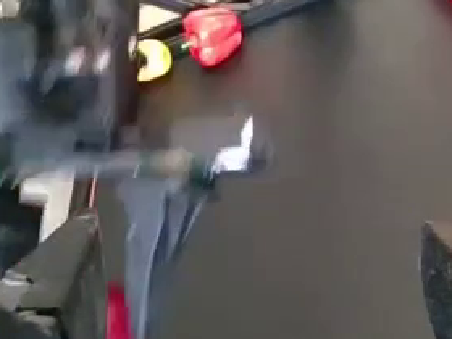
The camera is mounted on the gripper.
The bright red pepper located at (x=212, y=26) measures 0.078 m across.
